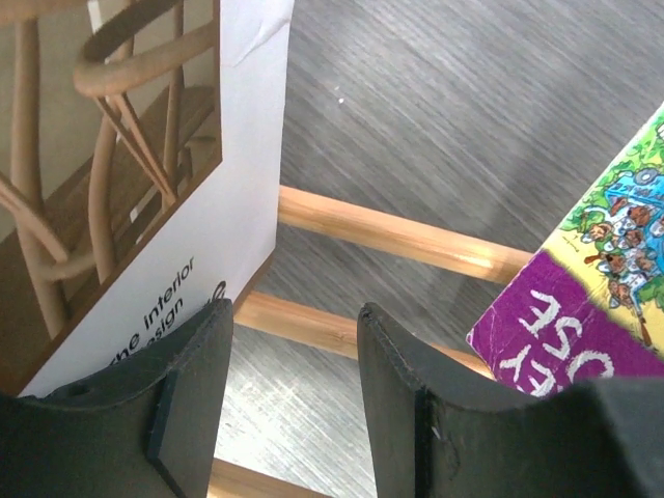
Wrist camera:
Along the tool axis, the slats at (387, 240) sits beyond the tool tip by 0.044 meters.
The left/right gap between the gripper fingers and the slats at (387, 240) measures 0.039 meters to the right.
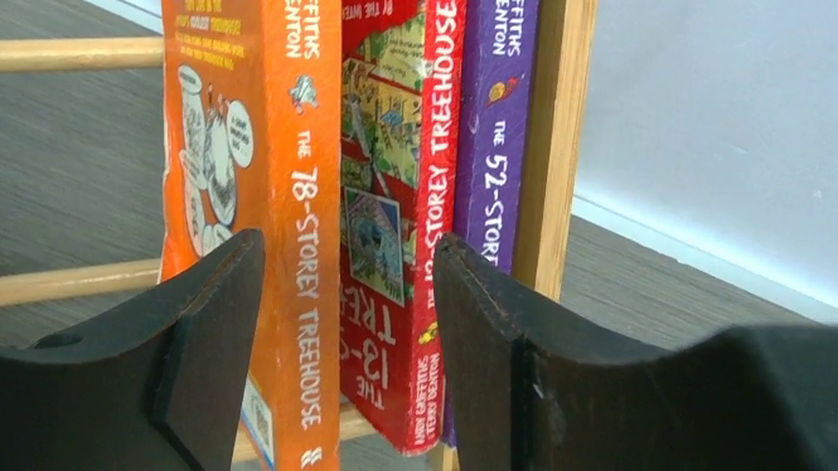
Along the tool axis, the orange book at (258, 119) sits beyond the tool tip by 0.029 meters.
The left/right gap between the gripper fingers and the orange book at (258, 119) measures 0.024 meters to the left.
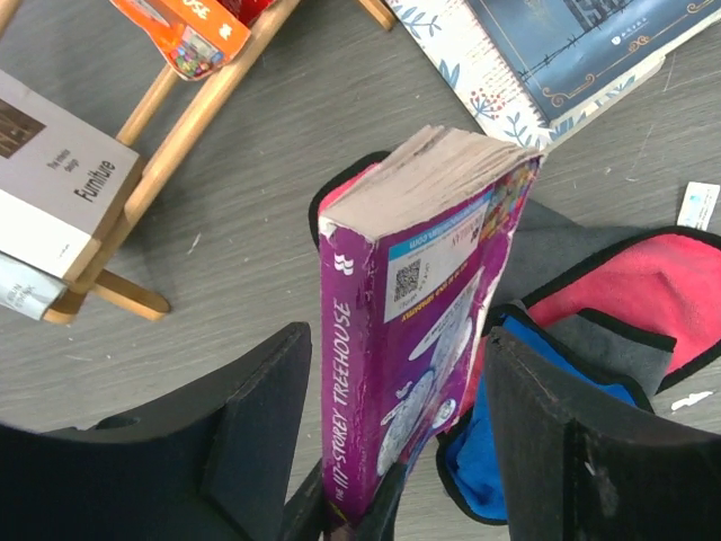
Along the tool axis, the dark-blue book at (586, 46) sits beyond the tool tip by 0.251 meters.
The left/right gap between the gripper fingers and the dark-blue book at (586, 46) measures 0.129 meters to the right.
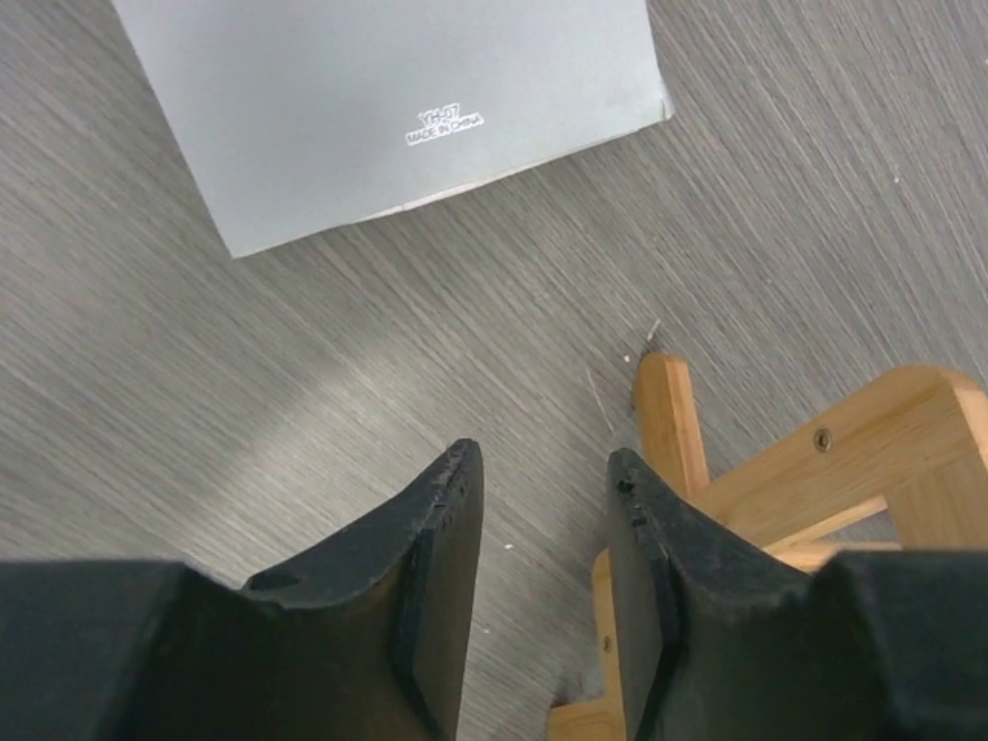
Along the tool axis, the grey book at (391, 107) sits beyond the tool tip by 0.115 meters.
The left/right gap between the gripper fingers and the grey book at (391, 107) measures 0.048 meters to the left.
